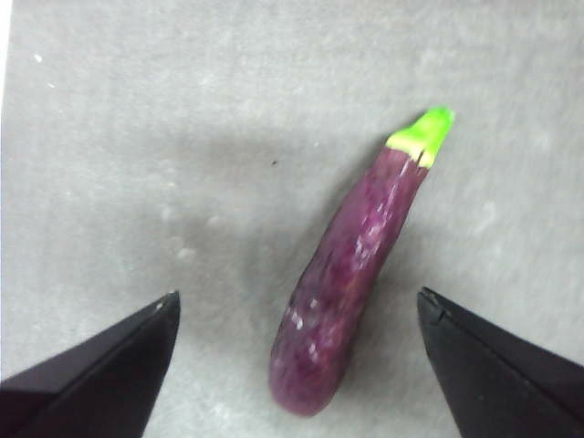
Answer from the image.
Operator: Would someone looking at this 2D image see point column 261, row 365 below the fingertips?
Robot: Yes
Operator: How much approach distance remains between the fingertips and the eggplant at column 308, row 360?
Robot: About 5.3 centimeters
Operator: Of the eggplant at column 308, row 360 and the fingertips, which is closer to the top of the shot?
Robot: The fingertips
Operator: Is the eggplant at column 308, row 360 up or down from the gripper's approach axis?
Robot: Down
